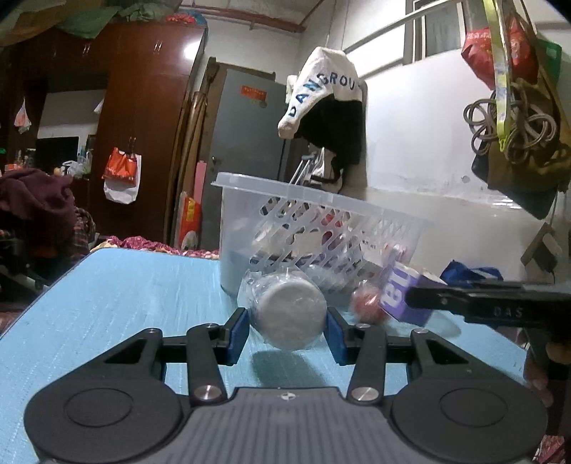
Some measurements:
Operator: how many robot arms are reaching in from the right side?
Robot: there's one robot arm coming in from the right.
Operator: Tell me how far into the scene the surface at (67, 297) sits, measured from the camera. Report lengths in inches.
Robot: 7.4 inches
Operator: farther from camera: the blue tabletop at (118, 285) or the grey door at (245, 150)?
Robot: the grey door
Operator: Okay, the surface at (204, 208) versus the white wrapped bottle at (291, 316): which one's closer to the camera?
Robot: the white wrapped bottle at (291, 316)
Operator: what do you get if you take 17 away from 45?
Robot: you get 28
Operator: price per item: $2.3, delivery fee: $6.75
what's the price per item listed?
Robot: it's $2.3 per item
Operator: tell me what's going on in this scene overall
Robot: a black gripper is in front of a light blue surface, with a round white object in clear wrapping between its fingers. another black robot arm reaches in from the right near a small purplish-blue item, and a white shelf-like box stands at the back. behind that there are doors, hanging bags and cloths in what looks like a lived-in room.
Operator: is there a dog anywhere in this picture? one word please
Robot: no
